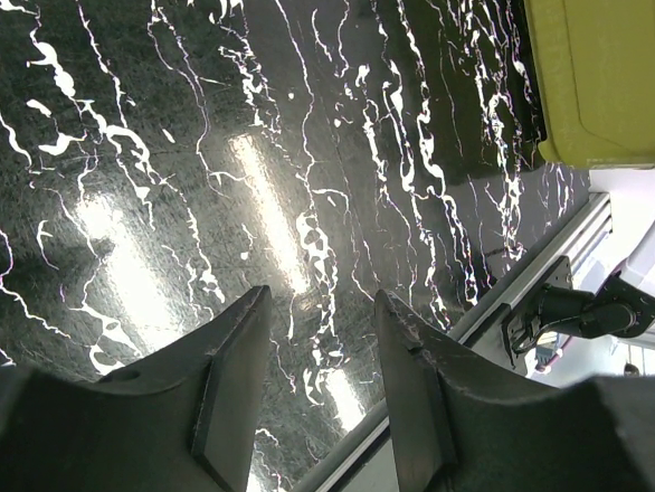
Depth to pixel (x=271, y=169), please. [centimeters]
~32.4 centimeters
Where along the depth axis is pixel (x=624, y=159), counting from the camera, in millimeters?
~504 millimeters
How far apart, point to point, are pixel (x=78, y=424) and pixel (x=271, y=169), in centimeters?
~29.1 centimeters
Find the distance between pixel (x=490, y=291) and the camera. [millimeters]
~539 millimeters
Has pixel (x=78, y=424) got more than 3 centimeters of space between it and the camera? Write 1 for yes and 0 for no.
1
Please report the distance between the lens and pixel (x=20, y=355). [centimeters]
~23.1 centimeters
